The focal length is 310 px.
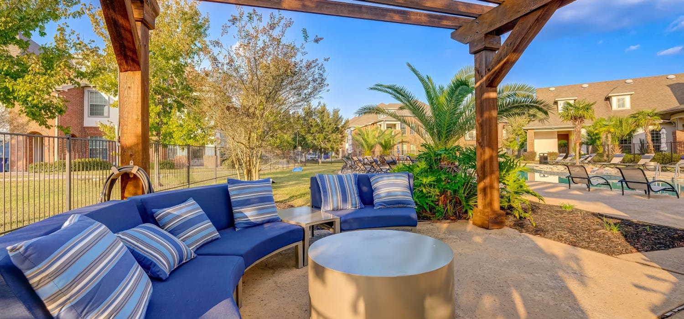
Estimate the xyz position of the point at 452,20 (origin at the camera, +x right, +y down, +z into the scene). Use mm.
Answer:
(1949, -2457, 5547)

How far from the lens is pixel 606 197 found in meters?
7.84

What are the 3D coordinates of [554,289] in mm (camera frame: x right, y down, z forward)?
(2016, 1234, 2971)

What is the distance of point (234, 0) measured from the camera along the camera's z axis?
4398 mm

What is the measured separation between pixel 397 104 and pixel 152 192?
110ft

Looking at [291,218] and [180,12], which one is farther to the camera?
[180,12]

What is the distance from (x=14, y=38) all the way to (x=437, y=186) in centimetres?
1004

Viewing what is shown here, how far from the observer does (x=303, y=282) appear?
3.18 meters

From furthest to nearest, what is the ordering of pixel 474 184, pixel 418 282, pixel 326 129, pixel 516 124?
pixel 326 129
pixel 516 124
pixel 474 184
pixel 418 282

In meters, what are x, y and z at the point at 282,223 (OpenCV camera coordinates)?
(-0.69, 0.75, 3.63)

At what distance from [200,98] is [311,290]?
8289 mm

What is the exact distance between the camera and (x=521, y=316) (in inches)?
98.4

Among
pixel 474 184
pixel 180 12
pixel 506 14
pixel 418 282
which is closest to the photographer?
pixel 418 282

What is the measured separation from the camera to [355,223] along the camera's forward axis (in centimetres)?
415

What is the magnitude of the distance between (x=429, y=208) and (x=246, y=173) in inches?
213

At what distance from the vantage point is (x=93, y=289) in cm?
134

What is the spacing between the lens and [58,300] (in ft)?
4.00

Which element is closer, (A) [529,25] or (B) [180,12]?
(A) [529,25]

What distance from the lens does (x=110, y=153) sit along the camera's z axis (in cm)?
632

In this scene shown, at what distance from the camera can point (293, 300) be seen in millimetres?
2809

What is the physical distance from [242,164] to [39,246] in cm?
802

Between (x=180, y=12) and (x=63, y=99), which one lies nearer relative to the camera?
(x=63, y=99)

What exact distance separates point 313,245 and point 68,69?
892cm
